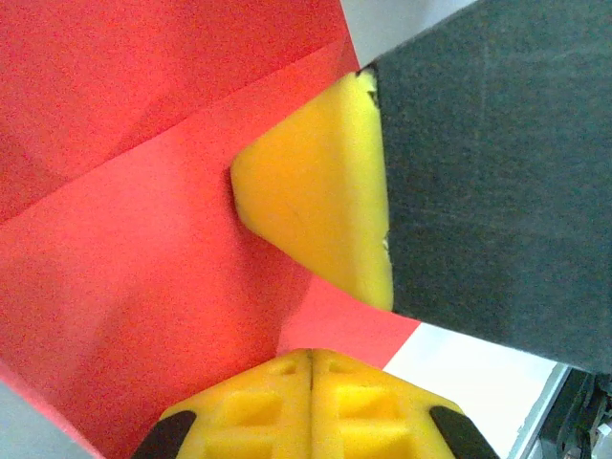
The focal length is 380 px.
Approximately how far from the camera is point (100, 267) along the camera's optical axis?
0.219 feet

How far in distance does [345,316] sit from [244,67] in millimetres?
70

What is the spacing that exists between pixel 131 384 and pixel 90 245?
2.9 cm

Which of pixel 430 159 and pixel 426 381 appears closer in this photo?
pixel 430 159

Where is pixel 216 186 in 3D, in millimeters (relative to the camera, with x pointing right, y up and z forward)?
(-19, 9, 78)

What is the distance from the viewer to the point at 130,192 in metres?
0.068

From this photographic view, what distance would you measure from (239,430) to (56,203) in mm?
48

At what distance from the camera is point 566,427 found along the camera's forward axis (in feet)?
0.845

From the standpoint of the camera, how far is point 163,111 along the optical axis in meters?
0.070

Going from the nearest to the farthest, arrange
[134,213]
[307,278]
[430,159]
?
[430,159] < [134,213] < [307,278]

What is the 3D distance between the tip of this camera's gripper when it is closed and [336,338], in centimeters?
1.4

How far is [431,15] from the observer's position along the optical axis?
0.376 feet

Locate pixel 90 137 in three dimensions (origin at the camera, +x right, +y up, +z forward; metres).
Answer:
(-0.037, 0.016, 0.063)

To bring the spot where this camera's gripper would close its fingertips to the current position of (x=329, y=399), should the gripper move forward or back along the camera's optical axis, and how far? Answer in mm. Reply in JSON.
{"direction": "back", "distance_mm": 26}

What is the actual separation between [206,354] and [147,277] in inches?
0.87

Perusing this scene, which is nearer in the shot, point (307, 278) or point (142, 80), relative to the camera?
point (142, 80)

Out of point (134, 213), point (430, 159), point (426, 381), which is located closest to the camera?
point (430, 159)

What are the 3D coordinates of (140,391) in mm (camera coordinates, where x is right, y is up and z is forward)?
(-33, -32, 74)

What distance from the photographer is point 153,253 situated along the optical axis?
7.2 cm

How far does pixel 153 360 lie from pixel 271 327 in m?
0.027

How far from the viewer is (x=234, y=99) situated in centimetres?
7.8

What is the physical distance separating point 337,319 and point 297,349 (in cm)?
1.9

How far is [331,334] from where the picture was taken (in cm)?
10.4

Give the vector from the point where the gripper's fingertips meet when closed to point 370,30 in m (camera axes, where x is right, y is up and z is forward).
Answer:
(0.016, 0.088, 0.006)

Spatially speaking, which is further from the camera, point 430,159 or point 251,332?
point 251,332

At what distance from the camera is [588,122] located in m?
0.044

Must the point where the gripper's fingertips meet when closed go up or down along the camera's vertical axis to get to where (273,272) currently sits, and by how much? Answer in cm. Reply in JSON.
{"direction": "up", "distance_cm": 2.5}
